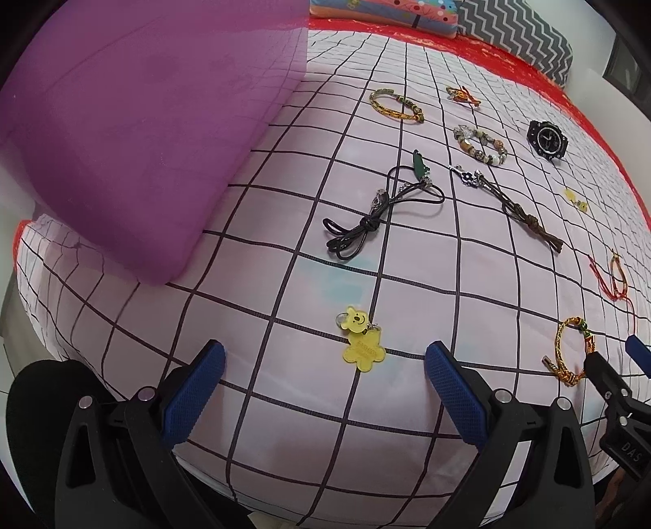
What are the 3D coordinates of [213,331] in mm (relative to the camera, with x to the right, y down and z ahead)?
(-57, 30, 114)

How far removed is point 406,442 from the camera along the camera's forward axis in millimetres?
95

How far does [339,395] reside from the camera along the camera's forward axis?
10.5 cm

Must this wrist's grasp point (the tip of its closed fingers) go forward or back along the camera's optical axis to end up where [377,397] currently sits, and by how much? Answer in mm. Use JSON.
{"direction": "back", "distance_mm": 26}

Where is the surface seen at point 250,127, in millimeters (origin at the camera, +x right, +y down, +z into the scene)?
(-54, -104, 151)

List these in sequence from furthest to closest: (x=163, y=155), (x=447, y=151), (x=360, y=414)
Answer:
(x=447, y=151), (x=360, y=414), (x=163, y=155)

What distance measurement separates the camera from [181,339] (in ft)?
0.365

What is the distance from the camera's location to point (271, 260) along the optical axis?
0.433ft

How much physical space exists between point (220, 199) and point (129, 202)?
78 millimetres

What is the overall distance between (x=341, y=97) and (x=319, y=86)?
0.037 m

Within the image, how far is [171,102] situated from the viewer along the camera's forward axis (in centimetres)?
7.0

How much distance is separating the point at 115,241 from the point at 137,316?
0.060 metres

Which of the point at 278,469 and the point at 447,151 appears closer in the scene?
the point at 278,469

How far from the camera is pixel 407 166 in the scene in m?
0.169

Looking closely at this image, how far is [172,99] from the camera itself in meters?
0.069

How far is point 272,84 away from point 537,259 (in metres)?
0.247

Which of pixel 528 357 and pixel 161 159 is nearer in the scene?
pixel 161 159

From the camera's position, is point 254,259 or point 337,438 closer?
point 337,438

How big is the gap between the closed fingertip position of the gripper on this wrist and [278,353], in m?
0.029

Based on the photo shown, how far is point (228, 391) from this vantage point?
0.336 ft

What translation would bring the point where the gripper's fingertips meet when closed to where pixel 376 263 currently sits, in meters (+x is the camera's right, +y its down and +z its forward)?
(0.028, -0.039, 0.004)

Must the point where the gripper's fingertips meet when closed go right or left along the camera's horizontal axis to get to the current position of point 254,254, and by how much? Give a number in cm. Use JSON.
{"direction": "left", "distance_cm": 3.9}

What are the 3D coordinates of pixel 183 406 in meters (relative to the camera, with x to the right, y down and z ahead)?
(-0.048, 0.045, 0.065)

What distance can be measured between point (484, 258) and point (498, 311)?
36mm

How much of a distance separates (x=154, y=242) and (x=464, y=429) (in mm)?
149

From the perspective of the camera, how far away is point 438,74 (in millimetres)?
297

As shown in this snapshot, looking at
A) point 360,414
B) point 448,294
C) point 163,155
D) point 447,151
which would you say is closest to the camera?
point 163,155
